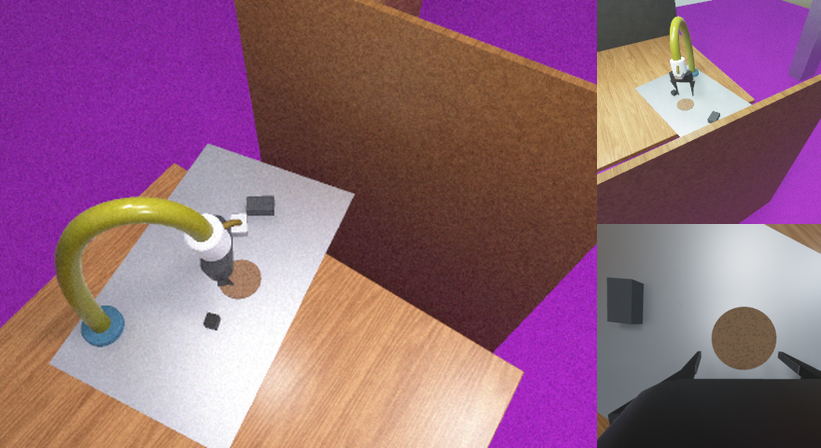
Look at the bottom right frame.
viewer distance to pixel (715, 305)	8.1 in
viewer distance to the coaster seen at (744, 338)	7.8 in
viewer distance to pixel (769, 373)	7.9 in
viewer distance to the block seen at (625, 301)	8.3 in
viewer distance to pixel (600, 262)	9.5 in
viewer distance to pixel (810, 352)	7.2 in
